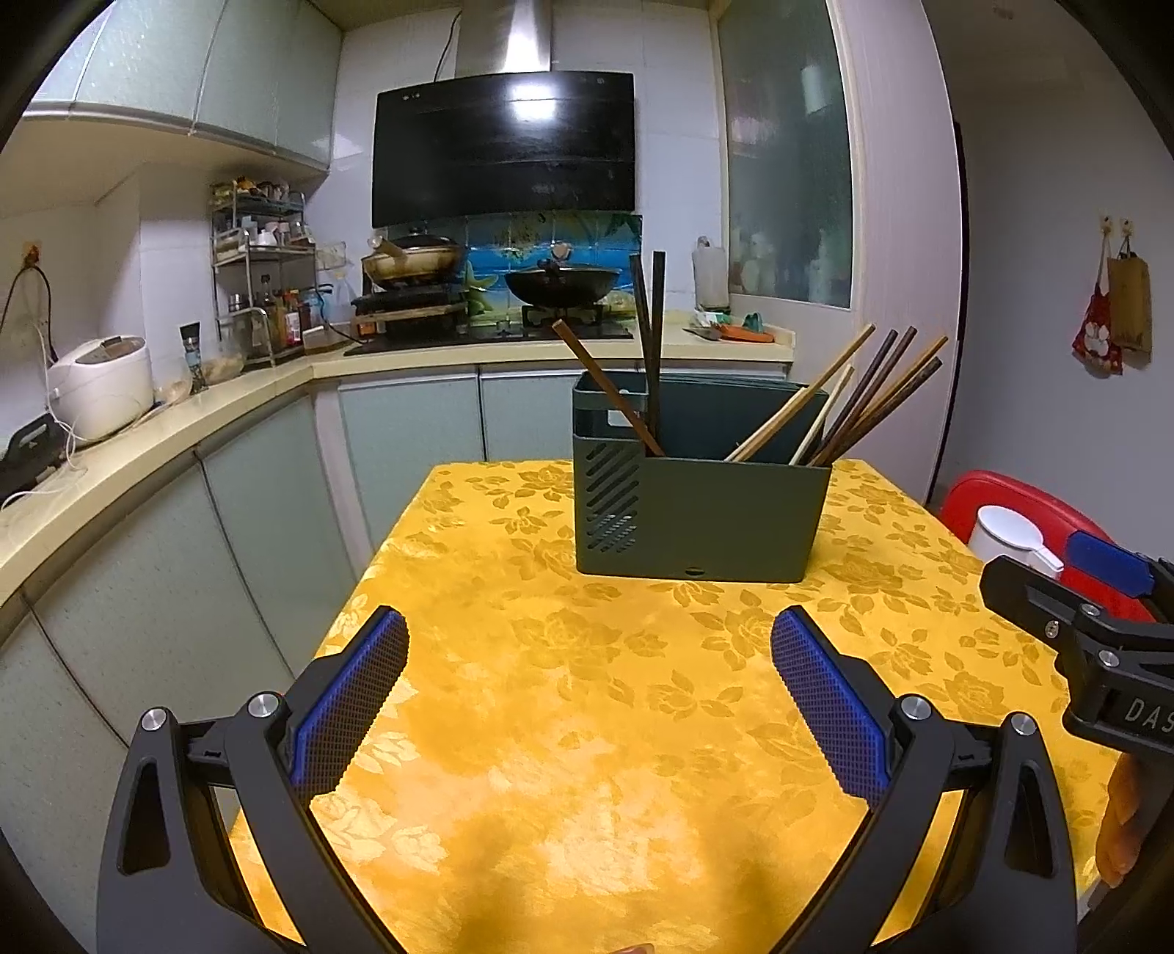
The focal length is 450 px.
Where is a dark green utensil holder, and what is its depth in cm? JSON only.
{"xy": [687, 514], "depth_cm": 35.6}
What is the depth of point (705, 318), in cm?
136.7
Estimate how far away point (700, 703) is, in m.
0.264
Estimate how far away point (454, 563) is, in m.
0.411
